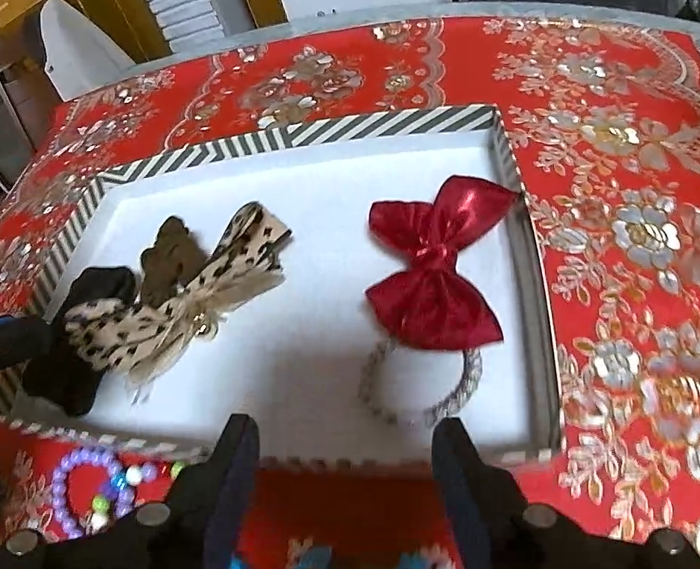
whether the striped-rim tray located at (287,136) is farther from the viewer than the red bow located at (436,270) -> Yes.
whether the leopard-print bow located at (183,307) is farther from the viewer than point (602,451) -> Yes.
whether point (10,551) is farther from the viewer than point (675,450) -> No.
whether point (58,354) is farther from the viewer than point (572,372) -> Yes.
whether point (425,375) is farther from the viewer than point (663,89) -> No.
